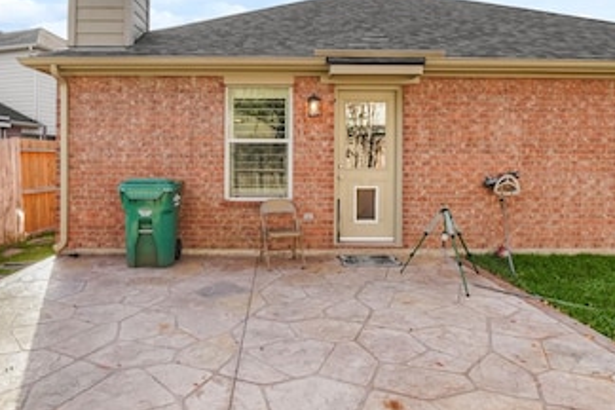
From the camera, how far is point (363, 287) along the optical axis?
216 inches

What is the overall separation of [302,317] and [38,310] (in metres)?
2.53

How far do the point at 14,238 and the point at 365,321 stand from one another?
6.79 meters

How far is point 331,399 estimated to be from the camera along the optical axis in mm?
3077

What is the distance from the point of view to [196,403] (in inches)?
117

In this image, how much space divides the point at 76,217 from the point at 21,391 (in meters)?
4.20

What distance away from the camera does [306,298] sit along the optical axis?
5.05 m

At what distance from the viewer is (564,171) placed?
7.29 meters

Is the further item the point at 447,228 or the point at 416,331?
the point at 447,228

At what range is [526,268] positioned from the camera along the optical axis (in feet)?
21.3

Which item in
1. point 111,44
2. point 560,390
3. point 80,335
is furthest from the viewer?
point 111,44

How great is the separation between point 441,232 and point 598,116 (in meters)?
2.88

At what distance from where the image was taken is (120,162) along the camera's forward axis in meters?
6.74

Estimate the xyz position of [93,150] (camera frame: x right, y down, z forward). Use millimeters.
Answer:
(-3136, -811, 6694)

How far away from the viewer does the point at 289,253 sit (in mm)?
7047

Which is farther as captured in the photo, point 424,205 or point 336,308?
point 424,205

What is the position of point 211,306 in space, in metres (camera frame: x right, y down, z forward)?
(-0.96, 0.96, 4.76)

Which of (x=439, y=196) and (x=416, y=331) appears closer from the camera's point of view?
(x=416, y=331)

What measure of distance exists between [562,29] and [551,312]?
5565 mm

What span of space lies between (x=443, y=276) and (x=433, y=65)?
294 centimetres

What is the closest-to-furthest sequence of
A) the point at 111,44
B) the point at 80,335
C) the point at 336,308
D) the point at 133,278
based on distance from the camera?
the point at 80,335 → the point at 336,308 → the point at 133,278 → the point at 111,44

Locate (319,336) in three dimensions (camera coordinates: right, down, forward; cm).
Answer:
(8, 104, 405)

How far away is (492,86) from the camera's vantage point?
7.03 meters
